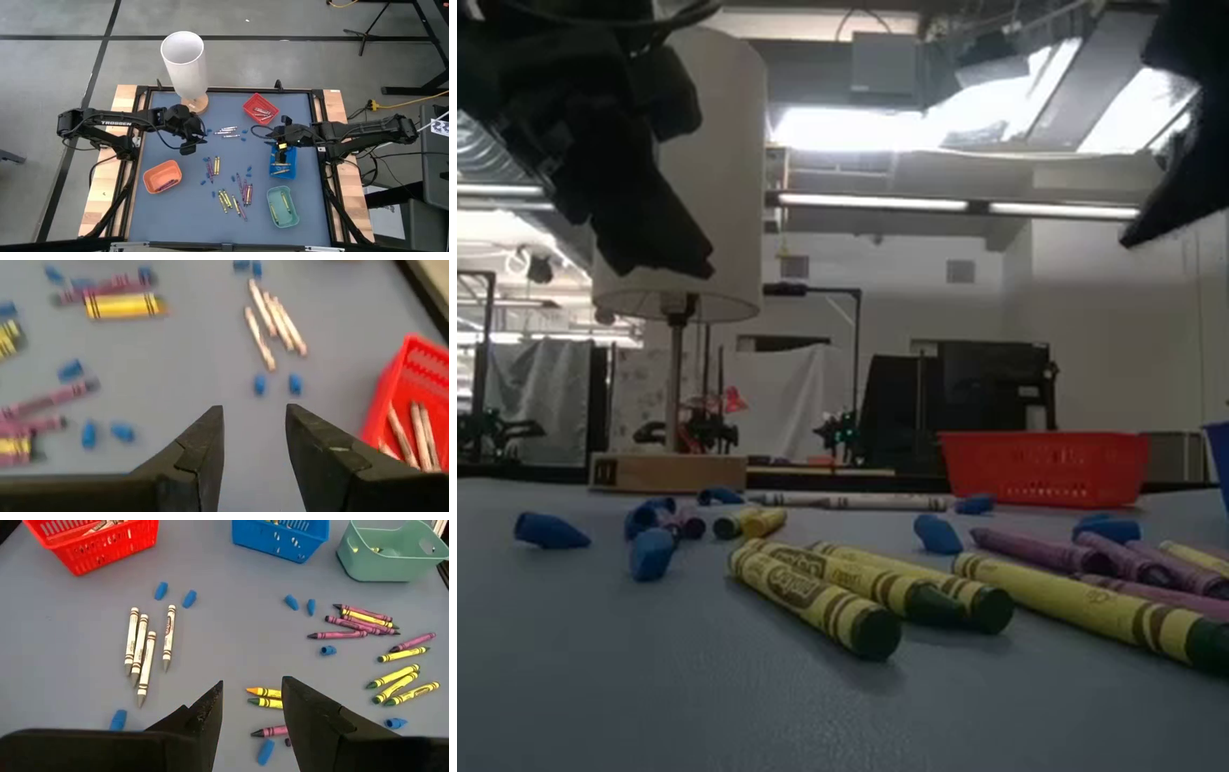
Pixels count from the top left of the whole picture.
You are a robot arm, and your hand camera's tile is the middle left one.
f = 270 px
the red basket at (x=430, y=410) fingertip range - 29.2 centimetres
